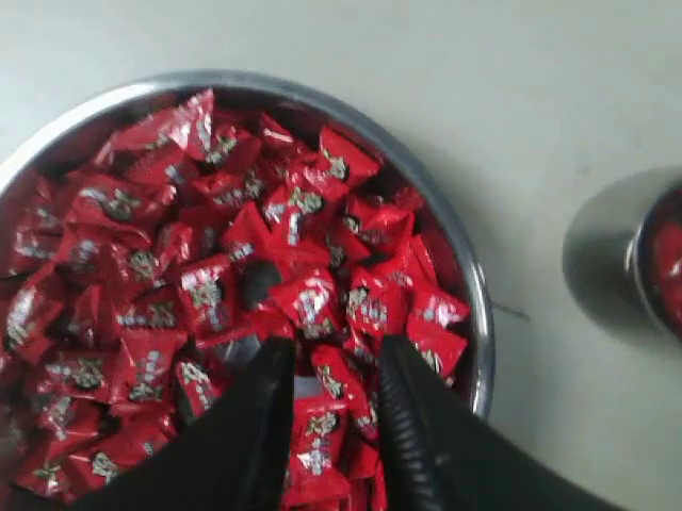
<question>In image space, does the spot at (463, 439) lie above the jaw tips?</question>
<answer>no</answer>
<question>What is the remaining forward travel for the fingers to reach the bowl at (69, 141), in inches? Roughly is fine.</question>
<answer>5 in</answer>
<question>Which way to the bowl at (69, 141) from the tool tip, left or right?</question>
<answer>left</answer>
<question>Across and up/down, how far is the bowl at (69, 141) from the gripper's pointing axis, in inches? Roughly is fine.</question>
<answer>5 in left, 1 in up</answer>
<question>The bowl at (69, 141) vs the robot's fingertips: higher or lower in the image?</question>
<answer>higher</answer>
